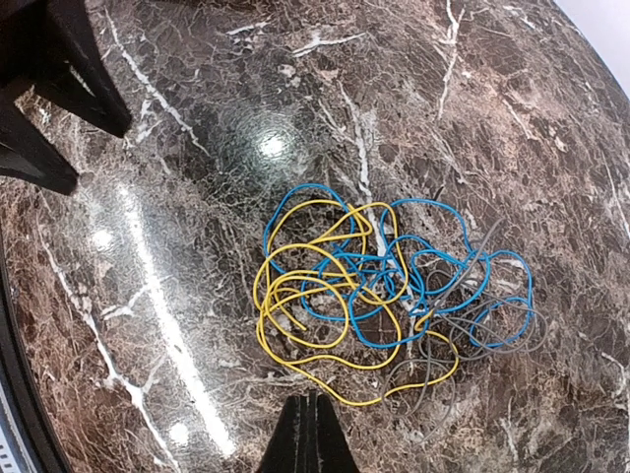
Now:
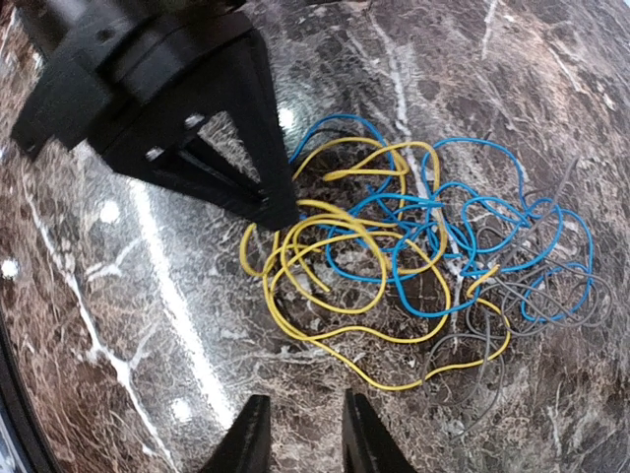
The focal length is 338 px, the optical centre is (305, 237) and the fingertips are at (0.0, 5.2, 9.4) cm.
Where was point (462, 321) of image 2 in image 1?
[416, 349]
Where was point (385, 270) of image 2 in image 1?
[347, 311]
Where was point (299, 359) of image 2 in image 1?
[282, 382]
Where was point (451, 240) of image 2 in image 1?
[406, 283]
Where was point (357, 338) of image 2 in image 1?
[329, 365]
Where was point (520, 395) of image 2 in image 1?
[473, 409]
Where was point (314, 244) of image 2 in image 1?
[291, 291]
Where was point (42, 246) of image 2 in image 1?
[60, 289]
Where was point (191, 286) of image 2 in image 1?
[193, 325]
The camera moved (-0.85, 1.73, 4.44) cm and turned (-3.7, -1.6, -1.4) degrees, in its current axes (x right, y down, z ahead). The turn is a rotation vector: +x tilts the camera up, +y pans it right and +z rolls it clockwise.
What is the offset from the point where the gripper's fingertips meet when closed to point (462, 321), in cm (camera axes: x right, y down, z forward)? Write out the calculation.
Match in image 1: (416, 349)
Lens distortion: too large to triangulate
Depth ~ 17.6 cm
Right of the camera ~ 9.0 cm
Down from the camera ~ 4.8 cm
From the fingertips = (right, down, depth) - fingertips = (9.0, 4.8, 17.6) - (0.0, 5.2, 9.4) = (9.0, -0.4, 8.2) cm
Between the fingers? no
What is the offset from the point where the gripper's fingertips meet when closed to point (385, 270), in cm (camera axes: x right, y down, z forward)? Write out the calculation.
Match in image 1: (347, 311)
Lens distortion: small
Corrected for the turn = (347, 311) rotated by (3.7, 1.6, 1.4) degrees = (355, 290)
Shift in x = 355 - 385 = -30 px
Pixels from centre = 355 - 305 = 50 px
Depth = (focal length * move right - pixels from centre * move ahead) / shift = (338 * (-0.85) - 50 * 4.44) / (-30) = (-287.3 - 222) / (-30) = -509.3 / (-30) = 17.0 cm
Right of the camera = (x - centre x) * depth / focal length = (385 - 305) * 17.0 / 338 = 4.0 cm
Down from the camera = (y - centre y) * depth / focal length = (270 - 237) * 17.0 / 338 = 1.7 cm
From the fingertips = (right, down, depth) - fingertips = (4.0, 1.7, 17.0) - (0.0, 5.2, 9.4) = (4.0, -3.5, 7.6) cm
Between the fingers? no
